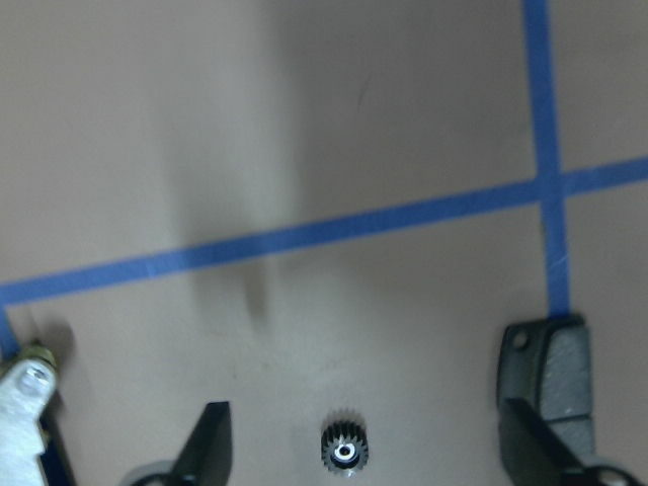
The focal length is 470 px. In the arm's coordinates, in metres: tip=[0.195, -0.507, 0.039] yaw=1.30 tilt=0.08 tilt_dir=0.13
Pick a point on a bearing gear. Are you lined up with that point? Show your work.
Bearing gear: at (345, 450)
Going straight down, the gripper lands at: (351, 353)
Gap right in the picture ≈ -0.004 m
Gap up in the picture ≈ -0.047 m
Picture right, in the arm's axes = (cos(yaw), sin(yaw)) = (cos(1.30), sin(1.30)) = (0.267, 0.964)
Picture up, in the arm's axes = (-sin(yaw), cos(yaw)) = (-0.964, 0.267)
Move = gap right × picture right + gap up × picture up = -0.004 × (0.267, 0.964) + (-0.047) × (-0.964, 0.267) = (0.044, -0.016) m
Goal = tip + move = (0.195, -0.507) + (0.044, -0.016) = (0.239, -0.523) m
Length of the move = √(0.044² + (-0.016)²) = 0.047 m
Lined up (within 0.02 m)? 0.047 ≥ 0.02, so no
